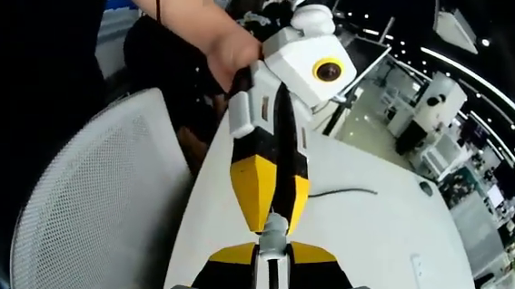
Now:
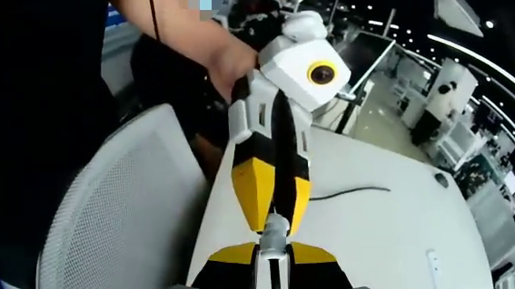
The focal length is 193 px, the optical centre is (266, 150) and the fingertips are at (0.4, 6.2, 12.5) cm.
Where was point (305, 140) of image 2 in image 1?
[305, 137]
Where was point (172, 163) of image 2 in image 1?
[156, 153]
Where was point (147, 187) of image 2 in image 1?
[129, 175]
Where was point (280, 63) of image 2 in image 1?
[286, 56]
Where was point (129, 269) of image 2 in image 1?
[106, 261]
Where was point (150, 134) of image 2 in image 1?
[136, 119]
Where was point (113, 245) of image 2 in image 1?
[90, 234]
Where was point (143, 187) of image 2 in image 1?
[125, 176]
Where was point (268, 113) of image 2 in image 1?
[270, 107]
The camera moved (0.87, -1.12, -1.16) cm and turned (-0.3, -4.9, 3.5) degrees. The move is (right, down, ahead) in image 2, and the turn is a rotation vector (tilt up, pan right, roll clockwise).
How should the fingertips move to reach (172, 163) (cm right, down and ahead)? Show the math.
Same point in image 1: (156, 153)
Lens distortion: too large to triangulate
Depth ~ 32.3 cm
Right of the camera ~ -17.3 cm
Down from the camera ~ 2.3 cm
From the fingertips = (right, down, depth) - fingertips = (-17.3, 2.3, 32.3) - (0.4, 6.2, 12.5) = (-17.7, -3.9, 19.8) cm
Between the fingers? no
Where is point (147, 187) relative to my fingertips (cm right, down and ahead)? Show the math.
Same point in image 1: (129, 175)
Lens distortion: too large to triangulate
Depth ~ 26.1 cm
Right of the camera ~ -18.9 cm
Down from the camera ~ 5.8 cm
From the fingertips = (right, down, depth) - fingertips = (-18.9, 5.8, 26.1) - (0.4, 6.2, 12.5) = (-19.3, -0.4, 13.6) cm
Between the fingers? no
